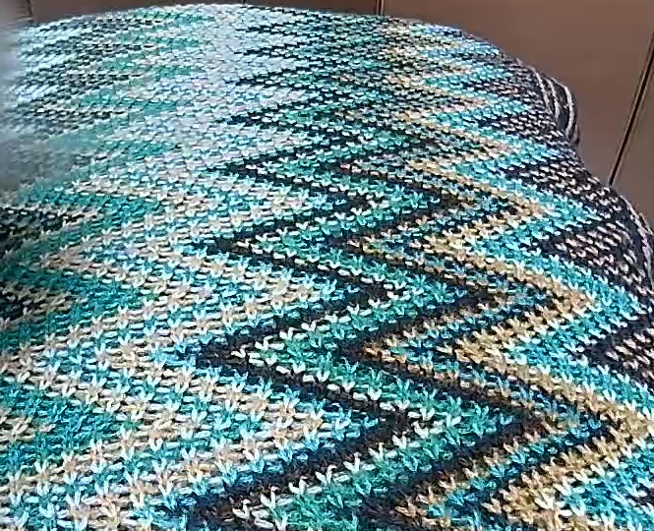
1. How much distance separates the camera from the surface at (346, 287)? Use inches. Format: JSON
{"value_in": 6.4}
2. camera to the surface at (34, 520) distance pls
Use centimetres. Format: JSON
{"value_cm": 10.5}
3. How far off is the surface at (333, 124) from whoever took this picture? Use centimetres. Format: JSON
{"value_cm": 23.6}
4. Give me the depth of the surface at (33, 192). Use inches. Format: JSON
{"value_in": 7.9}
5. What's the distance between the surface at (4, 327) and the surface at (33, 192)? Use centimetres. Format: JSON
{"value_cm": 7.0}
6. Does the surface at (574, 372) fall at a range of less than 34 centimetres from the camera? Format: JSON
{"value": true}
